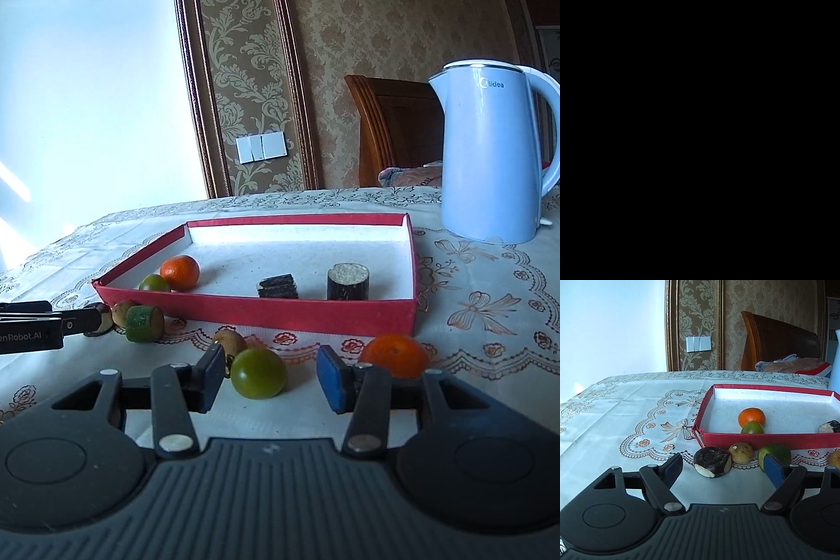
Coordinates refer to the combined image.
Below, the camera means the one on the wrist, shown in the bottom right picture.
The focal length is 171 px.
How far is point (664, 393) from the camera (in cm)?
43.6
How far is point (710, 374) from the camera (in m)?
0.63
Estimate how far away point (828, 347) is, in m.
2.96
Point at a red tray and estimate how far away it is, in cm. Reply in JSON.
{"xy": [789, 440], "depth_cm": 22.3}
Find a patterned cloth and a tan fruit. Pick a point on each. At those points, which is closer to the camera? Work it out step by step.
Patterned cloth: pixel (623, 412), depth ≈ 33.5 cm
Tan fruit: pixel (741, 452), depth ≈ 20.3 cm
Compare the depths: 20.3 < 33.5
Answer: tan fruit
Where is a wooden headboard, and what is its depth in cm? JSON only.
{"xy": [777, 339], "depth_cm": 142.7}
